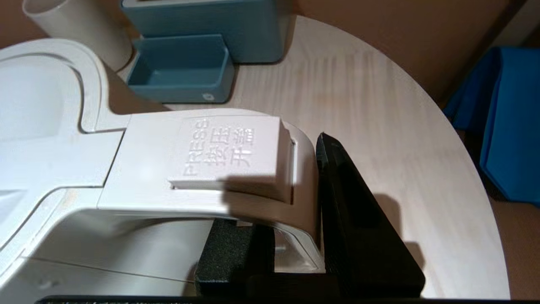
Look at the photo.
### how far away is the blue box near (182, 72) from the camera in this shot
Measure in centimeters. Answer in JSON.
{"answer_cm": 34.0}

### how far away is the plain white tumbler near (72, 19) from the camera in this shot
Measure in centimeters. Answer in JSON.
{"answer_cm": 30.0}

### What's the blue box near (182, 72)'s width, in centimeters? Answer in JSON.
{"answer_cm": 7.2}

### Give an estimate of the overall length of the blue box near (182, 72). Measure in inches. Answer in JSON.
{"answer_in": 4.8}

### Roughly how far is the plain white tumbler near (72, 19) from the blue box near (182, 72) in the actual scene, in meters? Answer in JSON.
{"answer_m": 0.127}

